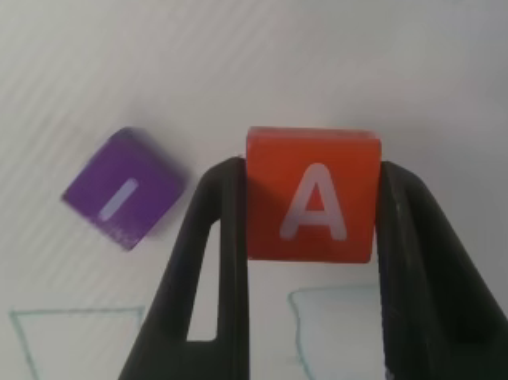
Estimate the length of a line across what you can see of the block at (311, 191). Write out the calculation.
Real size ~ 3.1 cm
Edge pixels: (309, 261), (314, 129)
Size in pixels = sqrt((314 - 309)**2 + (261 - 129)**2) = 132 px
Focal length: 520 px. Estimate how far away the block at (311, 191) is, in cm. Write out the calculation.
Distance = focal length * real size / size in pixels = 520 * 3.1 / 132 = 12.2 cm
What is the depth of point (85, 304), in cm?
20.3
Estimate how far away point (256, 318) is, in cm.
20.6
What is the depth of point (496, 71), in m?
0.175
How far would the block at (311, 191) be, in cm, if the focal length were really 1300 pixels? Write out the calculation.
Distance = focal length * real size / size in pixels = 1300 * 3.1 / 132 = 30.5 cm
